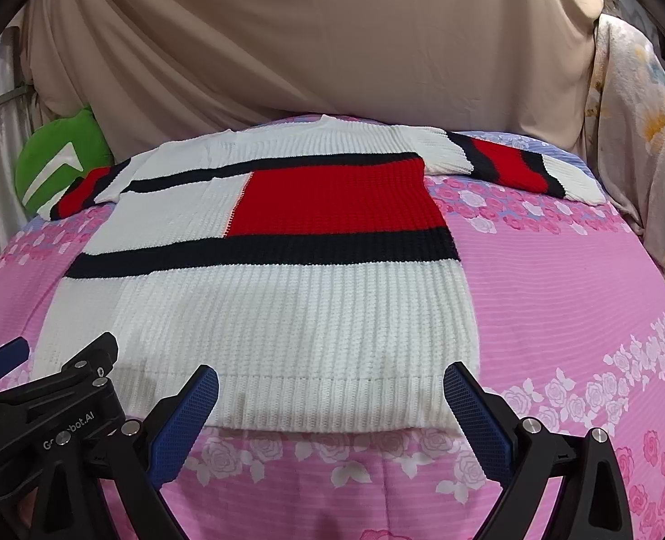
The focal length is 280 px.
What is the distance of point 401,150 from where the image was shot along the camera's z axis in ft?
1.305

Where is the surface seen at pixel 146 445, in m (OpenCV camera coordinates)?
(-0.053, 0.049, 0.055)

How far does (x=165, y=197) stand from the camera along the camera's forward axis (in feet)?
1.111

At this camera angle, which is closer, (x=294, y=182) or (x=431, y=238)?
(x=431, y=238)

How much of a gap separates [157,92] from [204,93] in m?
0.118

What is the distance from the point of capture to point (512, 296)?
206 mm

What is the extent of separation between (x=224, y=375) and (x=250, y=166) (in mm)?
310

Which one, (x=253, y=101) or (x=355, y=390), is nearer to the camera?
(x=355, y=390)

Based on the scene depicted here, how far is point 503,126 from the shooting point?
46.4 cm

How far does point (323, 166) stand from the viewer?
0.363 metres

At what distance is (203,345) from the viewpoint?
0.580 feet

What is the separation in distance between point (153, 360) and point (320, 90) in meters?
0.521

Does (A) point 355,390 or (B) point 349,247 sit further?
(B) point 349,247

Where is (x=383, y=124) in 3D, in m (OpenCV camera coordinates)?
(0.104, -0.303, 0.520)

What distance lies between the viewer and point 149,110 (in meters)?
0.477

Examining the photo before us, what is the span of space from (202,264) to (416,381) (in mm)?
199

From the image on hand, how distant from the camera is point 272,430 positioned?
0.139 meters
